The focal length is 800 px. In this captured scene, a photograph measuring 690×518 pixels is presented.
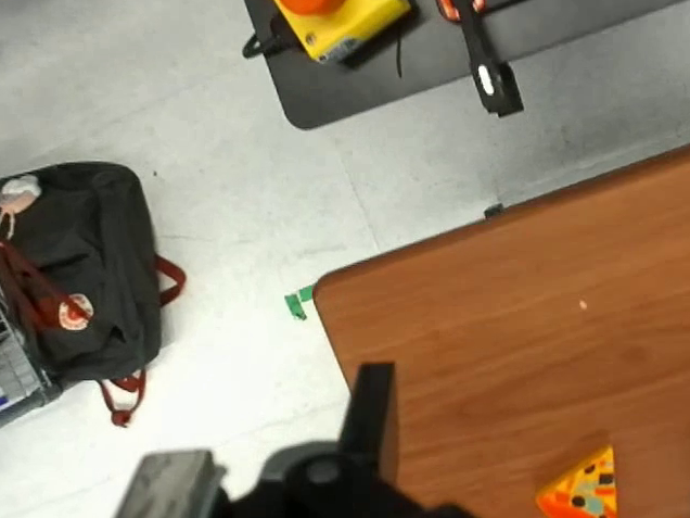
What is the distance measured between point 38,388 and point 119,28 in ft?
2.118

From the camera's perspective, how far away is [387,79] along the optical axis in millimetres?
621

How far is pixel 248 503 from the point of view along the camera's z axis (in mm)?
117

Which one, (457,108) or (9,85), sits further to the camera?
(9,85)

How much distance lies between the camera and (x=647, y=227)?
53.2cm

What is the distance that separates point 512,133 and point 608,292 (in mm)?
809

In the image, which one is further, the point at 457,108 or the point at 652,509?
the point at 457,108

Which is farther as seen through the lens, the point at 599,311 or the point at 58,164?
the point at 58,164

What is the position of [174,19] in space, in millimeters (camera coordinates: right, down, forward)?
(-282, -406, 1449)

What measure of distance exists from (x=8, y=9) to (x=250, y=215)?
544 millimetres

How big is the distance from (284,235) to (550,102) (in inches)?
20.48

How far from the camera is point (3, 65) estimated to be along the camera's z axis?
155.3 centimetres

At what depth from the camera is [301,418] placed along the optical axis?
151.6 cm

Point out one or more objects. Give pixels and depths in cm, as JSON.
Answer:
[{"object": "flat pizza-slice toy", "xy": [586, 494], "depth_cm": 56.3}]

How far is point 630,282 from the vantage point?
542mm

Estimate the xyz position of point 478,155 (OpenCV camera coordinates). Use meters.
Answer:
(0.227, -0.175, 1.339)

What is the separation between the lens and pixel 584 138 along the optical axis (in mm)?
1283

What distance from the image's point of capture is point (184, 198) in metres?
1.506
